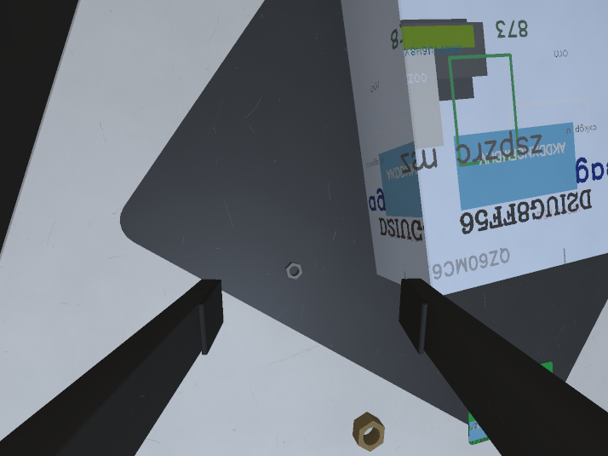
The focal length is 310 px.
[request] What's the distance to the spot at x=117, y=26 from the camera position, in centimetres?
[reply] 17.0
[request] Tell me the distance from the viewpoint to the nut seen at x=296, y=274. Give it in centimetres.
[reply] 20.0
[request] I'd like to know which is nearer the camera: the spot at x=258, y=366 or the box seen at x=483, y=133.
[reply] box seen at x=483, y=133
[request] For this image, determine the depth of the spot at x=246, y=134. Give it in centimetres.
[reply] 18.9
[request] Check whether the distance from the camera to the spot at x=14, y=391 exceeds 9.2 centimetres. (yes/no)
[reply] yes
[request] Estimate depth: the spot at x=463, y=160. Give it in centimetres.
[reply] 15.6
